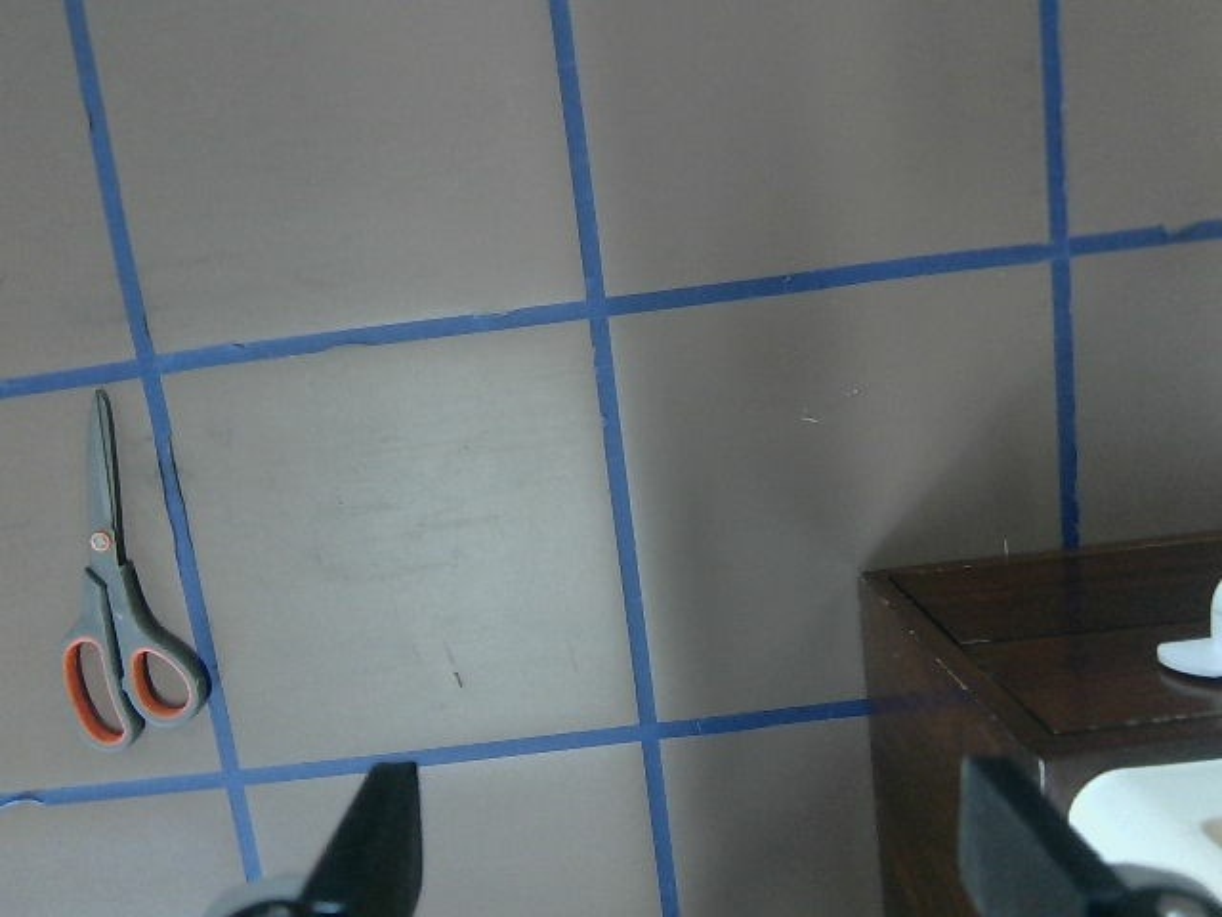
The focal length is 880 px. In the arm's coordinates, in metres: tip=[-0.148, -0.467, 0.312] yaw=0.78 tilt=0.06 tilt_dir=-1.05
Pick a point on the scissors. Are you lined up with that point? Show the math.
Scissors: at (117, 631)
Going straight down, the gripper lands at: (648, 469)
Gap right in the picture ≈ -0.296 m
Gap up in the picture ≈ -0.089 m
Picture right, in the arm's axes = (cos(yaw), sin(yaw)) = (cos(0.78), sin(0.78)) = (0.711, 0.703)
Picture up, in the arm's axes = (-sin(yaw), cos(yaw)) = (-0.703, 0.711)
Move = gap right * picture right + gap up * picture up = -0.296 * (0.711, 0.703) + (-0.089) * (-0.703, 0.711) = (-0.148, -0.271) m
Target = tip + move = (-0.148, -0.467) + (-0.148, -0.271) = (-0.296, -0.738) m
Length of the move = sqrt((-0.148)^2 + (-0.271)^2) = 0.309 m
Lined up (within 0.02 m)? 0.309 >= 0.02, so no
